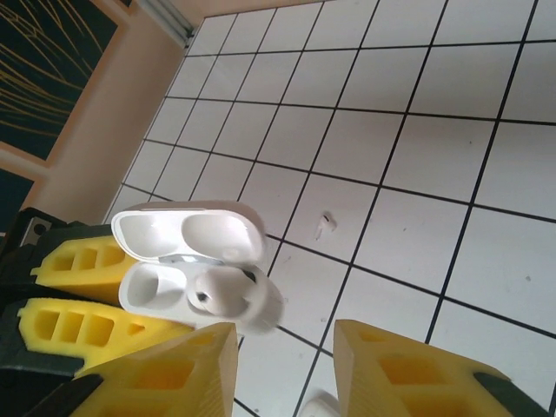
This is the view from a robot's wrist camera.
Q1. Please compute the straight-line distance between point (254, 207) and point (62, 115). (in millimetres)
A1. Approximately 442 mm

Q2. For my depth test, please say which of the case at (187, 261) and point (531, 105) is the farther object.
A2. Point (531, 105)

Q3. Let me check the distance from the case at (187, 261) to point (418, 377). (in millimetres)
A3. Approximately 83 mm

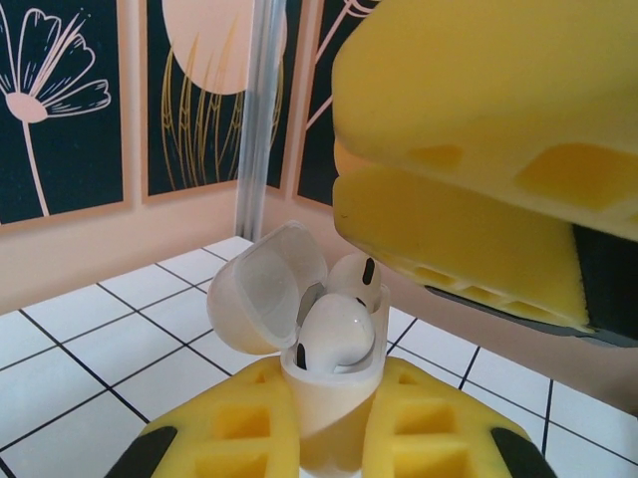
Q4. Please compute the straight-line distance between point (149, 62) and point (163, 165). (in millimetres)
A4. Approximately 155 mm

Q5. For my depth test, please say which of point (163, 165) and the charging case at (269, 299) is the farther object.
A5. Point (163, 165)

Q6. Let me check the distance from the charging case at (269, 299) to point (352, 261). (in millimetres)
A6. Approximately 33 mm

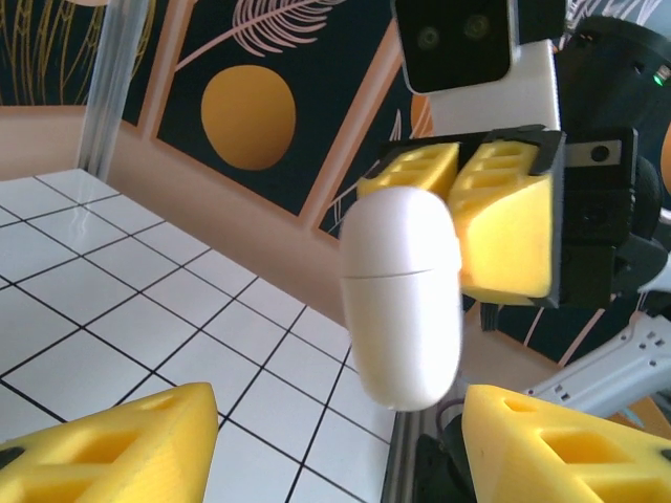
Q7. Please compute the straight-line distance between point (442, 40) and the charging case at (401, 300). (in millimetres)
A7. Approximately 124 mm

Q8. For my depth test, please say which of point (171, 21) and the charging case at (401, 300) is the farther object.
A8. Point (171, 21)

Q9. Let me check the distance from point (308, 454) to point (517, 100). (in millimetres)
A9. Approximately 442 mm

